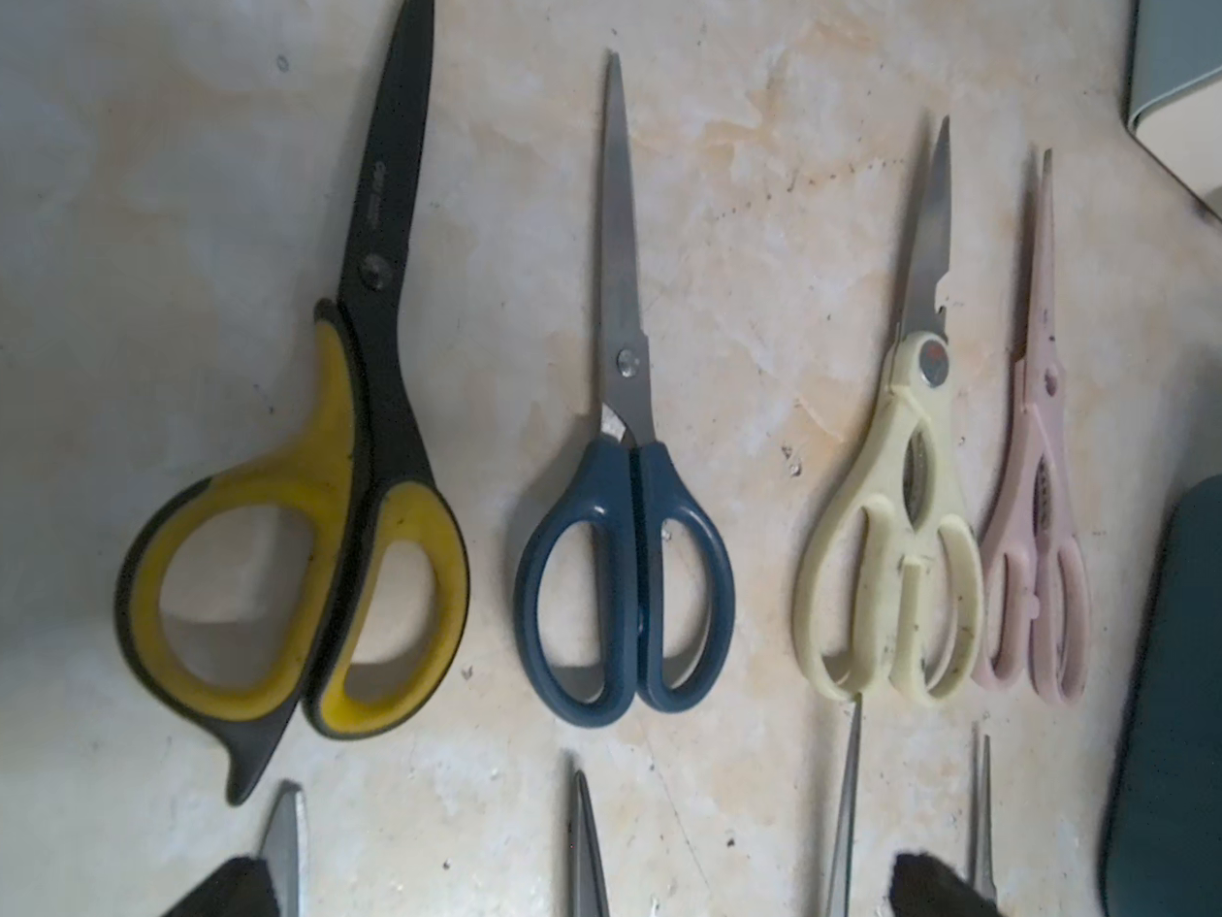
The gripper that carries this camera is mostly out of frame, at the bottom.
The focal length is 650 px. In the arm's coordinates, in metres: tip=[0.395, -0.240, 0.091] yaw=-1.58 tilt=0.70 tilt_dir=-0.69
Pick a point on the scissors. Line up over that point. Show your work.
Scissors: at (627, 494)
Going straight down, the gripper lands at: (453, 755)
Gap right in the picture: about 0.041 m
Gap up in the picture: about 0.061 m
Picture right, in the arm's axes = (cos(yaw), sin(yaw)) = (cos(-1.58), sin(-1.58)) = (-0.009, -1.000)
Picture up, in the arm's axes = (-sin(yaw), cos(yaw)) = (1.000, -0.009)
Move = gap right * picture right + gap up * picture up = 0.041 * (-0.009, -1.000) + 0.061 * (1.000, -0.009) = (0.061, -0.042) m
Target = tip + move = (0.395, -0.240) + (0.061, -0.042) = (0.456, -0.282) m
Length of the move = sqrt(0.061^2 + (-0.042)^2) = 0.074 m
Already lined up (within 0.02 m)? 0.074 >= 0.02, so no
